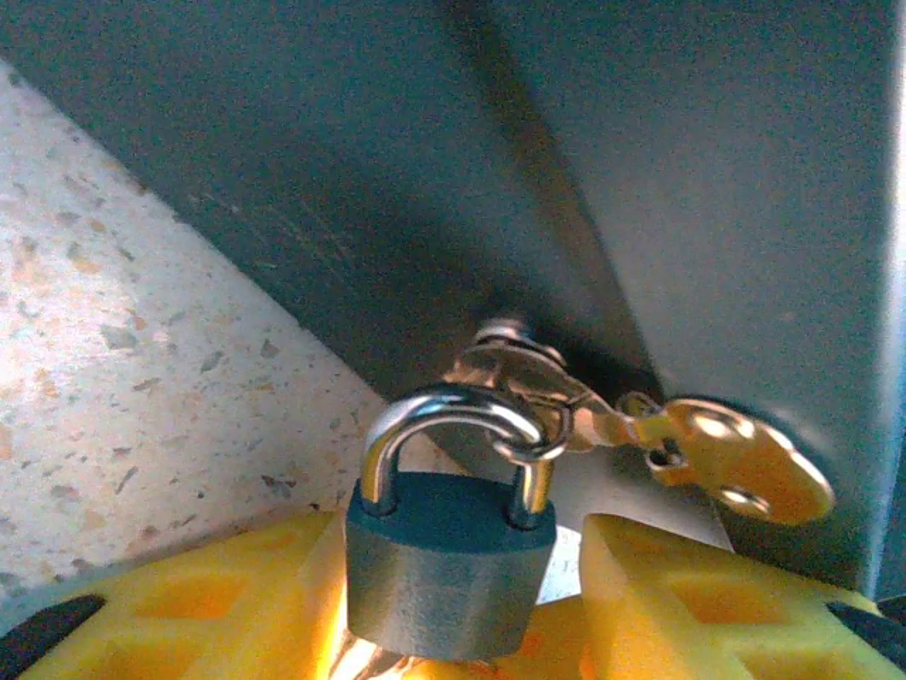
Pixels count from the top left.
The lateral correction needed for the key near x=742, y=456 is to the right.
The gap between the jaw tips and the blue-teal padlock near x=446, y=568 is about 0.028 meters.
